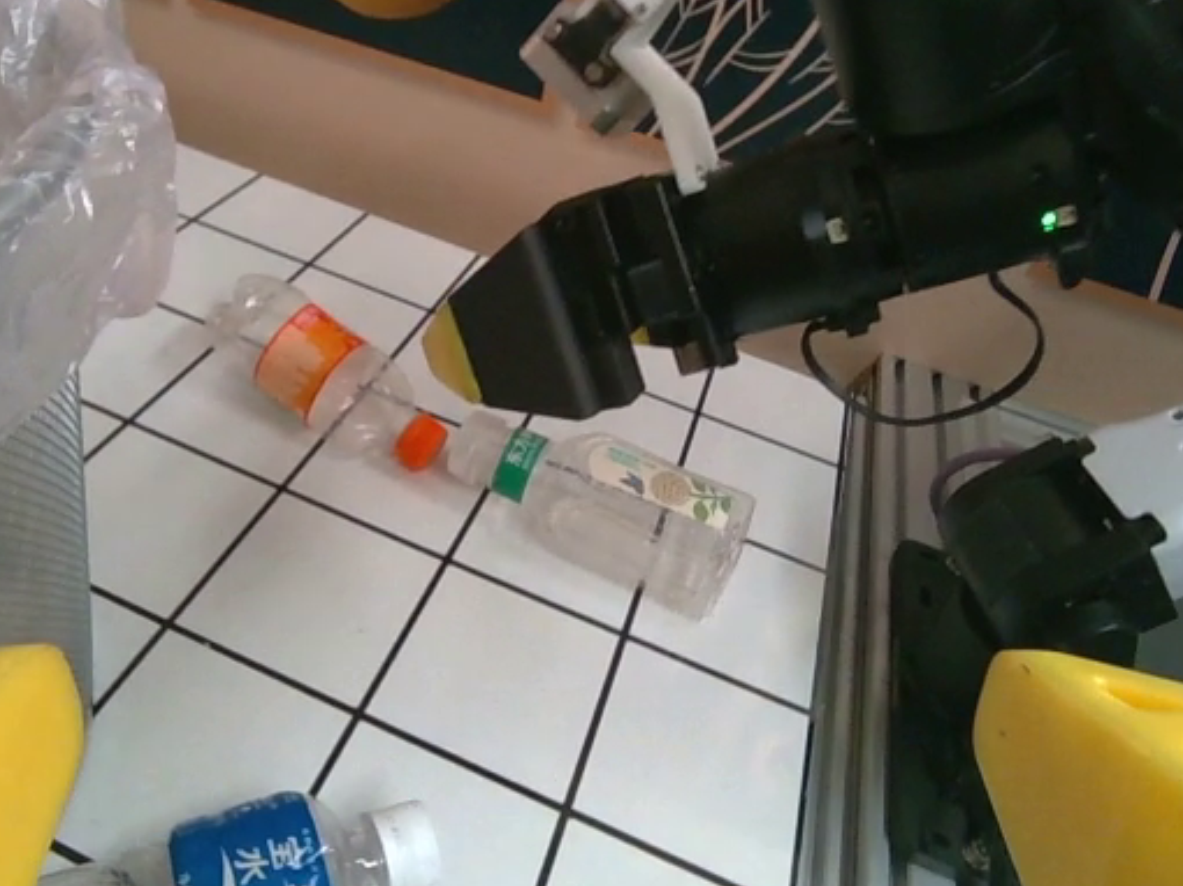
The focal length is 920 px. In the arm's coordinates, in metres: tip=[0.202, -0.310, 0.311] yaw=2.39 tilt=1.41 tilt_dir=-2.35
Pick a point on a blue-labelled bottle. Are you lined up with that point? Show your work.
Blue-labelled bottle: at (277, 861)
Where the gripper would land if it went straight down: below the image
Gap right in the image ≈ -0.037 m
Gap up in the image ≈ 0.088 m
Image right, in the arm's axes = (cos(yaw), sin(yaw)) = (cos(2.39), sin(2.39)) = (-0.731, 0.683)
Image up, in the arm's axes = (-sin(yaw), cos(yaw)) = (-0.683, -0.731)
Move = gap right · image right + gap up · image up = -0.037 · (-0.731, 0.683) + 0.088 · (-0.683, -0.731) = (-0.033, -0.090) m
Goal = tip + move = (0.202, -0.310) + (-0.033, -0.090) = (0.169, -0.400) m
Distance to move = √((-0.033)² + (-0.090)²) = 0.096 m
Lined up (within 0.02 m)? 0.096 ≥ 0.02, so no
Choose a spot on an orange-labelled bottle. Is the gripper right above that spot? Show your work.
Orange-labelled bottle: at (311, 367)
Where the gripper would land if it went straight down: below the image
Gap right in the image ≈ -0.075 m
Gap up in the image ≈ 0.363 m
Image right, in the arm's axes = (cos(yaw), sin(yaw)) = (cos(2.39), sin(2.39)) = (-0.731, 0.683)
Image up, in the arm's axes = (-sin(yaw), cos(yaw)) = (-0.683, -0.731)
Move = gap right · image right + gap up · image up = -0.075 · (-0.731, 0.683) + 0.363 · (-0.683, -0.731) = (-0.193, -0.317) m
Goal = tip + move = (0.202, -0.310) + (-0.193, -0.317) = (0.009, -0.627) m
Distance to move = √((-0.193)² + (-0.317)²) = 0.371 m
Lined up (within 0.02 m)? 0.371 ≥ 0.02, so no
